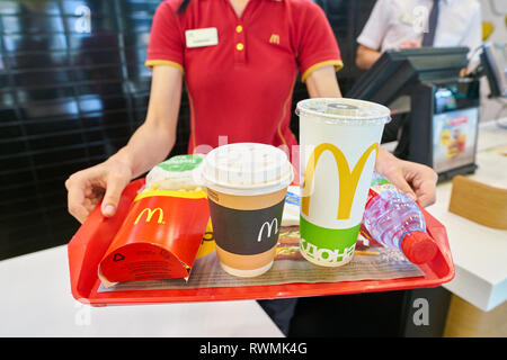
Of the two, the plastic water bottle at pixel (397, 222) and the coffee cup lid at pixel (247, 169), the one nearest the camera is the coffee cup lid.
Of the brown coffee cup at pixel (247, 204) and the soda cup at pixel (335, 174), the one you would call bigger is the soda cup.
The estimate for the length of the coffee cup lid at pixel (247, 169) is 8.4cm.
